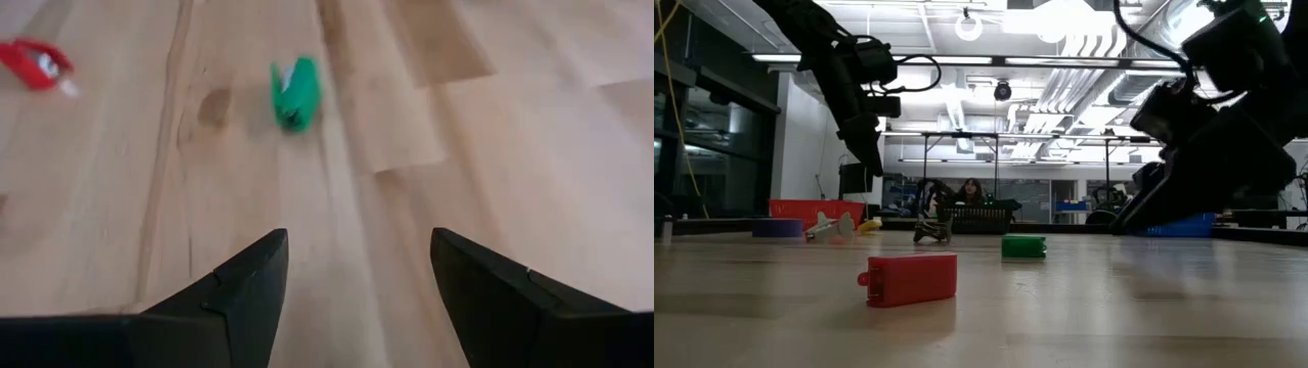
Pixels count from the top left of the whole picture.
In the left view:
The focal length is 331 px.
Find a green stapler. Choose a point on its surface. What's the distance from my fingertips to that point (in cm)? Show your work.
Where the fingertips would meet: at (364, 240), depth ≈ 10.9 cm
Green stapler: at (295, 92), depth ≈ 16.5 cm
Ahead = object depth - fingertip depth = 16.5 - 10.9 = 5.6 cm
Right of the fingertips ≈ -2.9 cm
Down from the fingertips ≈ -6.4 cm
Total distance = √(ahead² + right² + down²) = √(5.6² + (-2.9)² + (-6.4)²) = 9.0 cm
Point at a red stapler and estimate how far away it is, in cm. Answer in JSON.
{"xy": [37, 59], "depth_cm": 20.3}
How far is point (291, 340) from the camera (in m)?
0.12
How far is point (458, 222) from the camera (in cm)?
14.0
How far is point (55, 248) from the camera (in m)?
0.15
